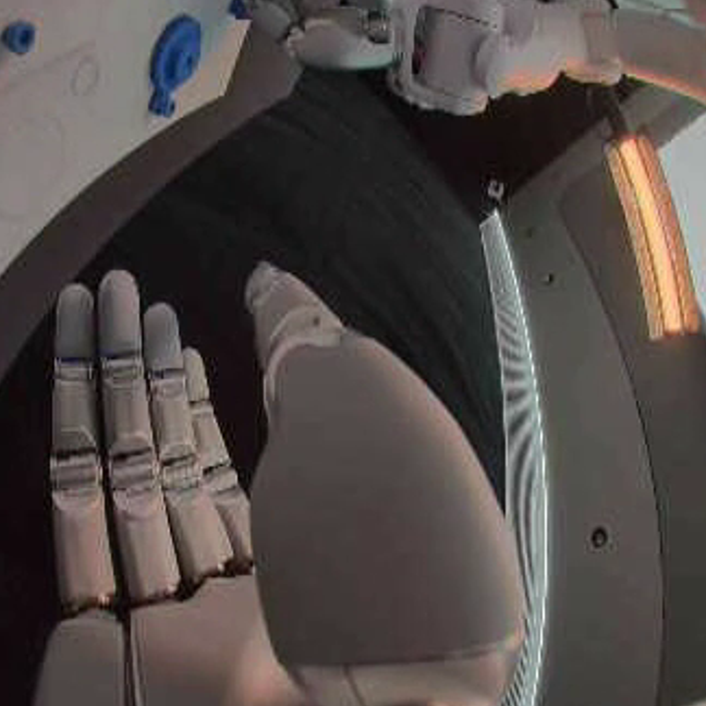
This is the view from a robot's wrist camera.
Say the depth of the point at 506,157. Report lengths in feet. Format: JSON -> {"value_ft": 9.5}
Now determine: the point at 463,402 or the point at 367,162, which is farther from the camera? Format: JSON -> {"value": "point at 367,162"}
Please compare the point at 484,373 and the point at 59,147 and say which is nearer to the camera. Format: JSON -> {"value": "point at 59,147"}
Compare the depth of the point at 524,428 and the point at 495,295. Which is farther? Format: JSON -> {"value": "point at 495,295"}
How far does the point at 59,147 sit from the point at 463,402 in feet? Format: JSON -> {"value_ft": 5.0}
Estimate how far the point at 495,295 lies from the point at 524,428 in the physical scene. Report lengths in feet. Format: JSON -> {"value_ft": 3.5}
